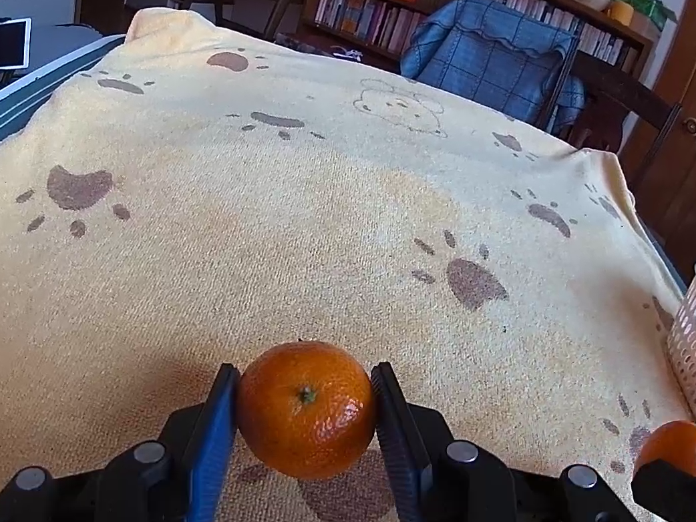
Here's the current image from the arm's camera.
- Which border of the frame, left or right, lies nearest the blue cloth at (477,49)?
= right
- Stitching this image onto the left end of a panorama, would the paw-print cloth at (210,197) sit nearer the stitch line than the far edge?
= no
